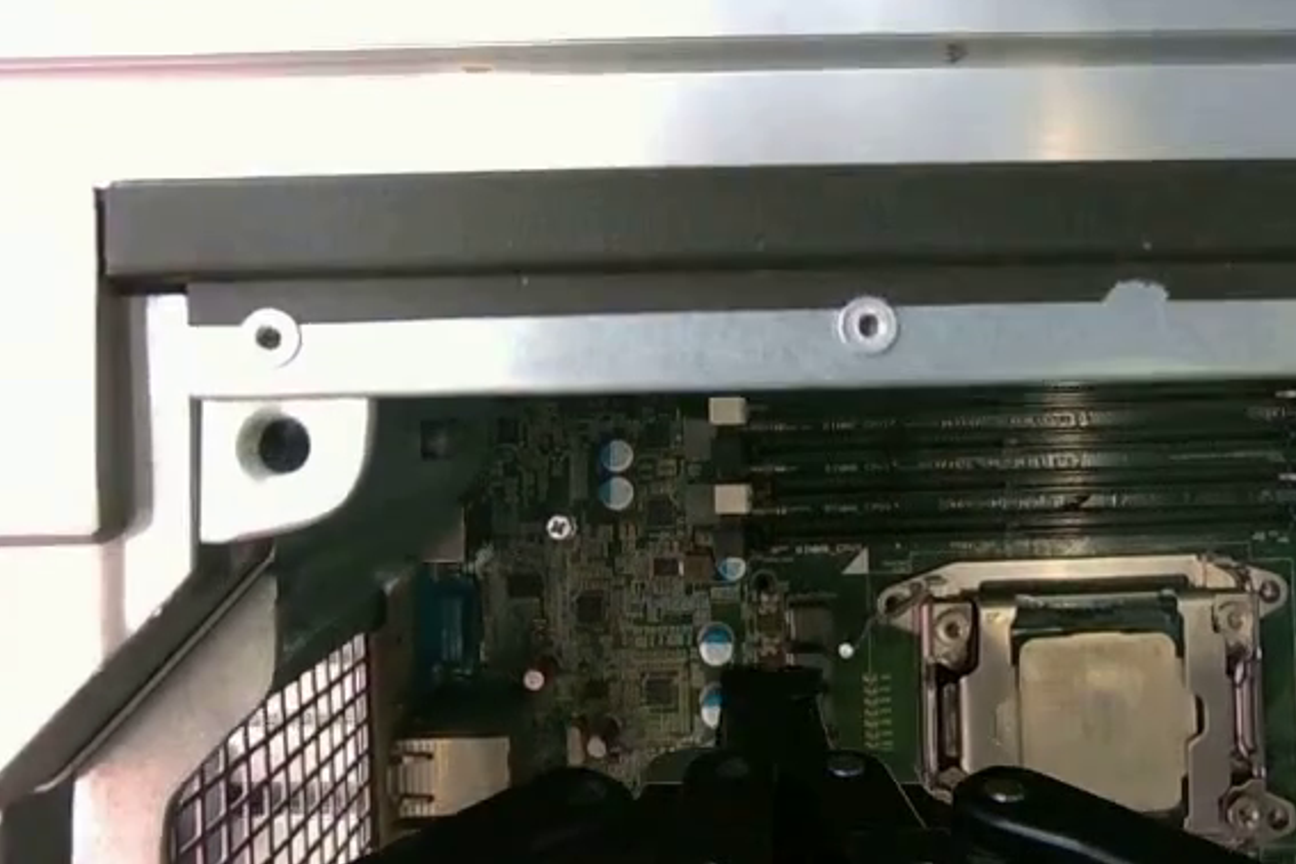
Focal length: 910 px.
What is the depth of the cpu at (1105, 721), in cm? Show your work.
True size ≈ 4.2 cm
Edges: (1020, 721), (1192, 721)
Apparent size = 1192 - 1020 = 172 px
Depth = focal length · true size / apparent size = 910 · 4.2 / 172 = 22.2 cm
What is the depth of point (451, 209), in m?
0.075
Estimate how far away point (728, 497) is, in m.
0.205
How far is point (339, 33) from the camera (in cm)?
25.0
